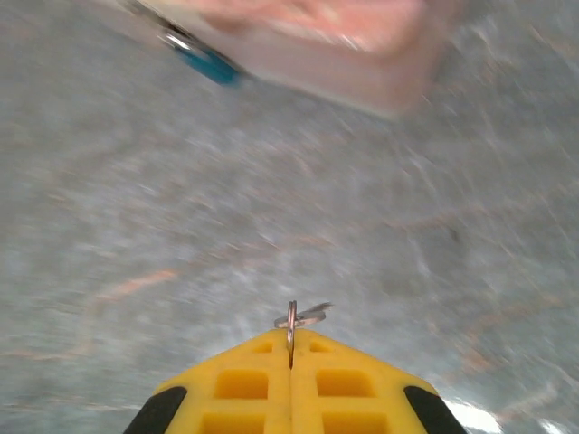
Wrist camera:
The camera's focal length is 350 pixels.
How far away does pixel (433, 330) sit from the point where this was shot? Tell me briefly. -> Pixel (433, 330) is at a depth of 17.8cm.
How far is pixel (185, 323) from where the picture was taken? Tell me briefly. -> From where the picture was taken, pixel (185, 323) is about 23.3cm away.
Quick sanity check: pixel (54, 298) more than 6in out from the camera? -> yes
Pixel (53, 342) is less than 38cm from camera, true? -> yes
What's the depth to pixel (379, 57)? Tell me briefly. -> The estimated depth of pixel (379, 57) from the camera is 11.7cm.
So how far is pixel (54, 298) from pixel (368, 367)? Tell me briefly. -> In the real scene, pixel (54, 298) and pixel (368, 367) are separated by 29.6cm, point to point.
